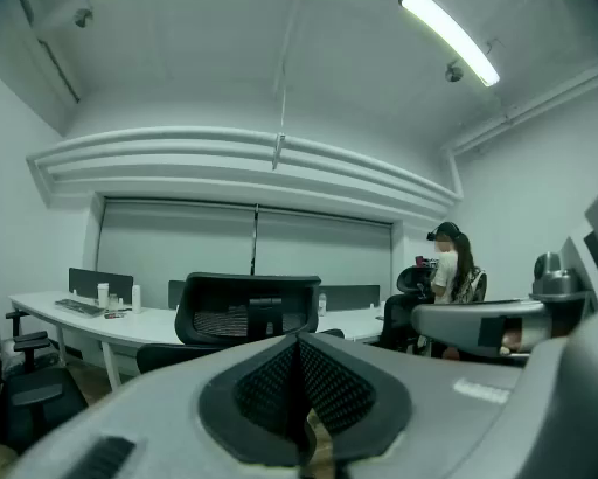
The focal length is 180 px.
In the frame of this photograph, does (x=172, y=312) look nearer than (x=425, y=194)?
Yes

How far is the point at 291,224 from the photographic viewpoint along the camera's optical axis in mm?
1820

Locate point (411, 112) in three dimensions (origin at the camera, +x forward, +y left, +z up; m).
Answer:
(1.977, -1.580, 1.786)

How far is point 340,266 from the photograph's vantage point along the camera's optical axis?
1917 millimetres

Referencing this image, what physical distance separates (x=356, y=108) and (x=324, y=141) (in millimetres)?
777

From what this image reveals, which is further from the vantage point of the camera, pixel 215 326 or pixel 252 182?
pixel 252 182

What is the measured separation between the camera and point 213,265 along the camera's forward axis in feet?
5.033

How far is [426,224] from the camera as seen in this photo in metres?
2.188

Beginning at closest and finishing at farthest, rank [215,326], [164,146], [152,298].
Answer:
[215,326], [164,146], [152,298]

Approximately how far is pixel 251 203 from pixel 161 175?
3.002 ft

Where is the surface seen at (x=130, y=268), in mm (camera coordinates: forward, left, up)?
(1276, 1632, -252)

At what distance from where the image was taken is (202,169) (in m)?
1.380

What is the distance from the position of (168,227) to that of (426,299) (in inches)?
88.47

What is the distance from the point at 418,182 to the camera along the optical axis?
1.496 meters

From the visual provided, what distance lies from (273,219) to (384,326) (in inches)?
53.38

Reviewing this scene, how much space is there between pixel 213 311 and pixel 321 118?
2.272 metres

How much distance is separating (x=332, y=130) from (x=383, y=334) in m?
2.104

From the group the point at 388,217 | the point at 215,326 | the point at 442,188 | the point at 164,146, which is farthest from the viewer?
the point at 388,217

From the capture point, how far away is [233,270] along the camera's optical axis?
1.584 metres

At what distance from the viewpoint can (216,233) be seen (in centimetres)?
158.8

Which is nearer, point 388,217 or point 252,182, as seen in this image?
point 252,182

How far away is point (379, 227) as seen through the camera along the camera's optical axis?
2.156 m

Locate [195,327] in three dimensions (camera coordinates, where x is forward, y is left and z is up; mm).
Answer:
(304, 214, -182)
